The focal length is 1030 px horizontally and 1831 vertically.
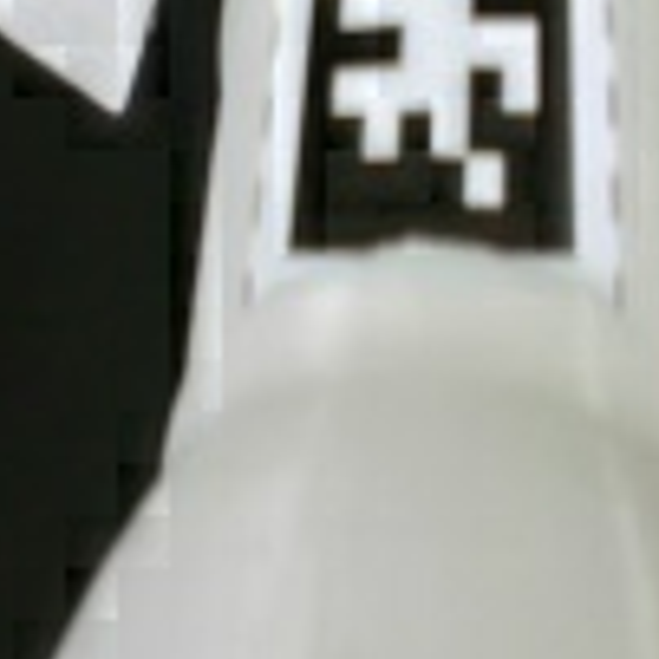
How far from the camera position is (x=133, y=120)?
0.705ft

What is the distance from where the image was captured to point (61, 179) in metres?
0.208

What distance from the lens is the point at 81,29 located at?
0.217 m

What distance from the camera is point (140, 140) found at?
0.702ft

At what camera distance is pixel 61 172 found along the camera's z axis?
20.9 centimetres

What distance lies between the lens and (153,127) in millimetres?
215

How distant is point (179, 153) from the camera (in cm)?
21.5
